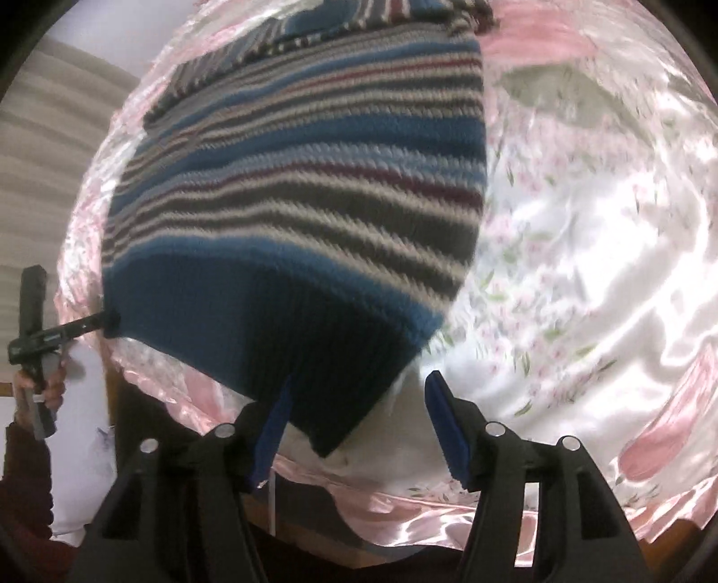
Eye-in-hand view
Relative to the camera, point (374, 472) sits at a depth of 5 inches.
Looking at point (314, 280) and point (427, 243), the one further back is point (314, 280).
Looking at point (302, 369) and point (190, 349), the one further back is point (190, 349).
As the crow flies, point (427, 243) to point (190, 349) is 8 inches.
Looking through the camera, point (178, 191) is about 9 inches away.
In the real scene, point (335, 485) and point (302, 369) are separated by 3 inches, point to point.
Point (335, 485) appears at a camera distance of 6 inches.
